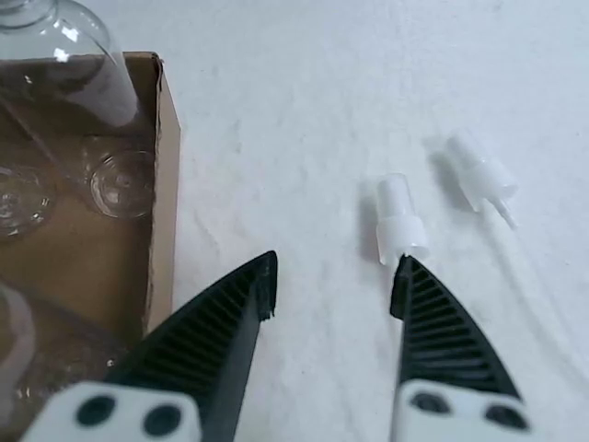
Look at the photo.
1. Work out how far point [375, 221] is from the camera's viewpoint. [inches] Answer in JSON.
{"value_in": 8.2}
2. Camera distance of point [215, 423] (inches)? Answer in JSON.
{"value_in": 3.2}
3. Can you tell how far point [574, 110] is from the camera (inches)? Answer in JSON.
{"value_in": 9.9}
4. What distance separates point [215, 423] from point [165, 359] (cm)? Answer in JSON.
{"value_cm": 1.7}
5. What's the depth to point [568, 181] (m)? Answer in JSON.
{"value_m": 0.227}
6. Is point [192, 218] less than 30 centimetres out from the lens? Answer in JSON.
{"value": true}
